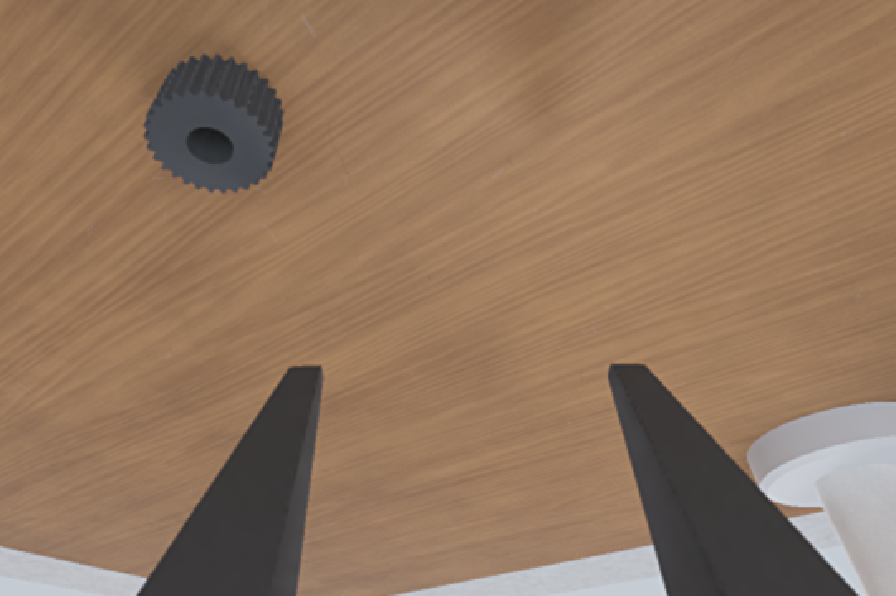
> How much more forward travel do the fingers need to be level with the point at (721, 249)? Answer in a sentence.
The point at (721, 249) is 7 cm ahead.
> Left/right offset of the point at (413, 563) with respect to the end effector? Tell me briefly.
Around 1 cm to the left.
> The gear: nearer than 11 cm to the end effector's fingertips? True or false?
True
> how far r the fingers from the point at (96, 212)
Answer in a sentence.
It's 13 cm.
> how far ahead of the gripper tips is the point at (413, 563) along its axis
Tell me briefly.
13 cm along the approach axis.
